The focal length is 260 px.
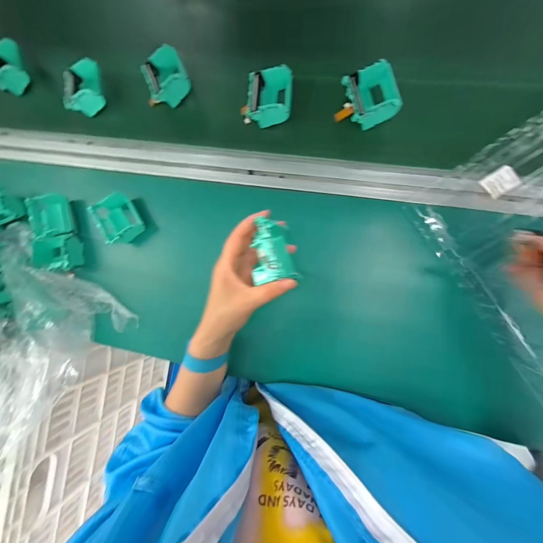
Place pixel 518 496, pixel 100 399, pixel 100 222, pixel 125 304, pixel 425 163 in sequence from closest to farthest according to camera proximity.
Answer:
pixel 518 496 → pixel 100 222 → pixel 125 304 → pixel 100 399 → pixel 425 163

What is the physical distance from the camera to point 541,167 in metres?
0.34

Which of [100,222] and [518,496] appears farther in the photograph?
[100,222]

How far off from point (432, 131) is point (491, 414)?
22.22 inches

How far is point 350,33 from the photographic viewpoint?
59.7 cm

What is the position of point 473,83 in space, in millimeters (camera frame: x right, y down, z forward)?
(400, -373, 514)

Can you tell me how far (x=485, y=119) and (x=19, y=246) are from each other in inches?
35.09

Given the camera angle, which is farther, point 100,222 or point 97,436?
point 97,436

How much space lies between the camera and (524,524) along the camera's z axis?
18.2cm

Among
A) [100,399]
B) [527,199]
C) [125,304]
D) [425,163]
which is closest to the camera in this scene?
[527,199]

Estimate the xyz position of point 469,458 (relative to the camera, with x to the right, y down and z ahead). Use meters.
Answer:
(0.177, 0.167, 0.232)

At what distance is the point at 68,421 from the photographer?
465 mm

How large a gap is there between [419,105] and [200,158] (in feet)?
1.70

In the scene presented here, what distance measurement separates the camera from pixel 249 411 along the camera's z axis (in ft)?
0.92

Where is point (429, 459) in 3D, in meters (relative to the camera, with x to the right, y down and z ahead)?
(0.137, 0.163, 0.225)

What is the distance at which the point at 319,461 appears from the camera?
19.6 cm

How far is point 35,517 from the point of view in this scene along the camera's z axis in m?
0.42

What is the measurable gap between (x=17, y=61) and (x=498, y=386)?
3.158 ft

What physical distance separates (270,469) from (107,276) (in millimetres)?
393

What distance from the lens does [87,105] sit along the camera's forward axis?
0.45 meters

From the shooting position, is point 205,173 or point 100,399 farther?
point 100,399

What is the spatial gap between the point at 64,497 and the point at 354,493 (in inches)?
23.46

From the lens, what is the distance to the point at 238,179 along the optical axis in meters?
0.43
